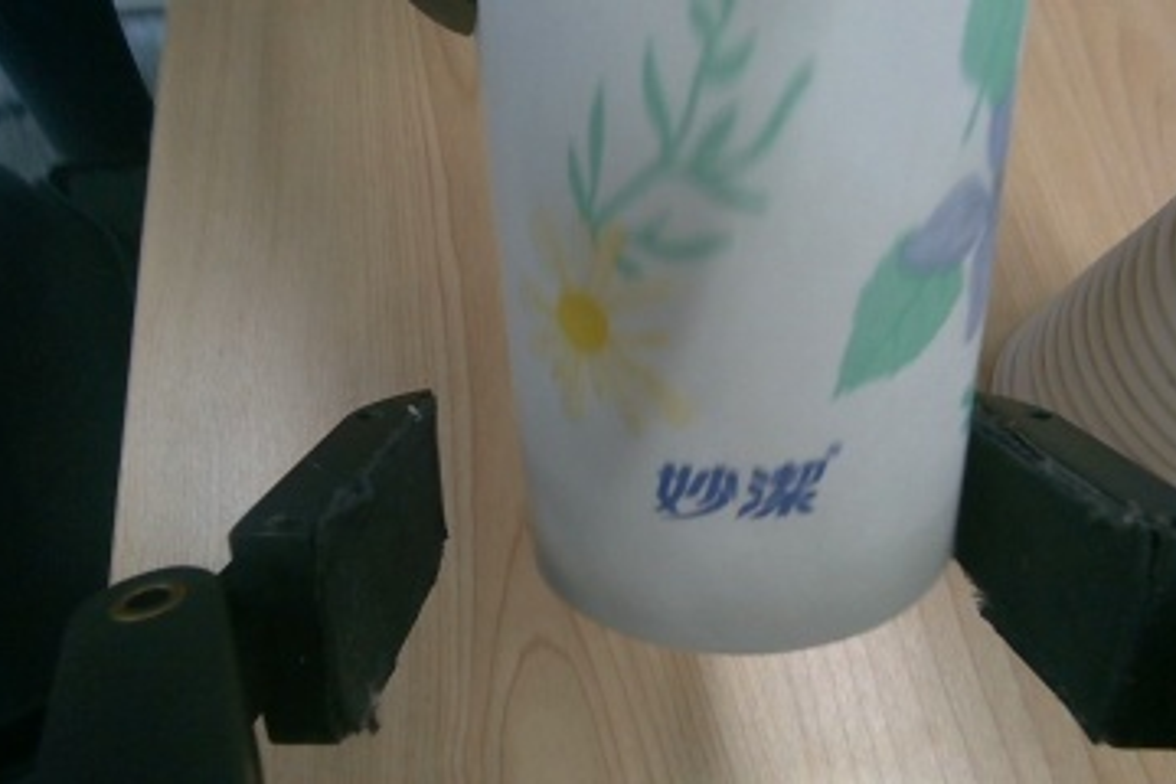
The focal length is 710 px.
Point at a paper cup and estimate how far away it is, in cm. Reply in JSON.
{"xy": [749, 148], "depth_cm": 5.7}
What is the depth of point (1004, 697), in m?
0.167
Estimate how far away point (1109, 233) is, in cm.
22.1
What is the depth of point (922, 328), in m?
0.066
